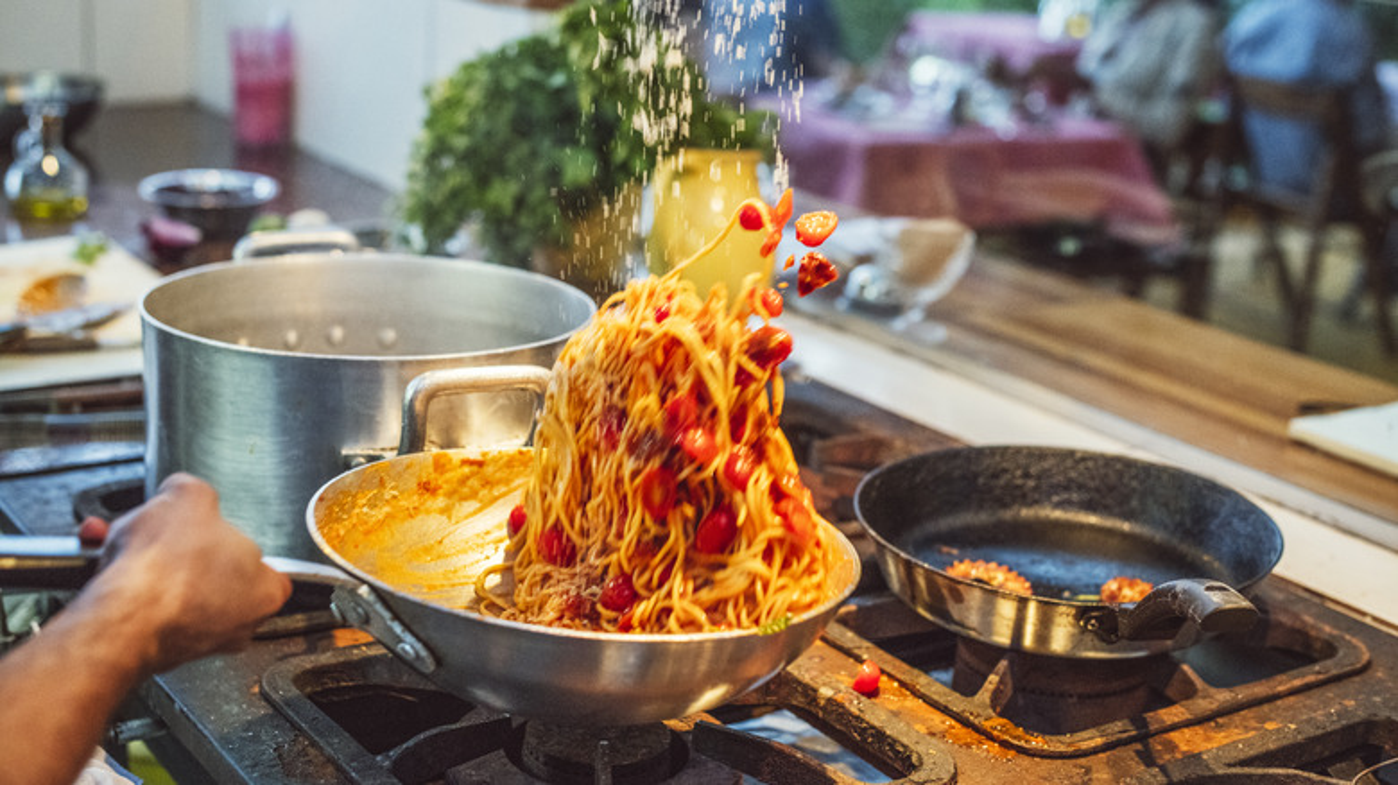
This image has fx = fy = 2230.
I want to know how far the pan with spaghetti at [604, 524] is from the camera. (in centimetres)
117.6 centimetres
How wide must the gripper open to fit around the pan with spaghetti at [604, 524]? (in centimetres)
23.5 centimetres
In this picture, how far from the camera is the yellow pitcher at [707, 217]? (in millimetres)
1781 millimetres
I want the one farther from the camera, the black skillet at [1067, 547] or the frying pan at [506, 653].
the black skillet
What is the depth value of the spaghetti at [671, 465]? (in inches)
45.4 inches
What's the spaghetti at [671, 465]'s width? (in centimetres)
16.5 centimetres
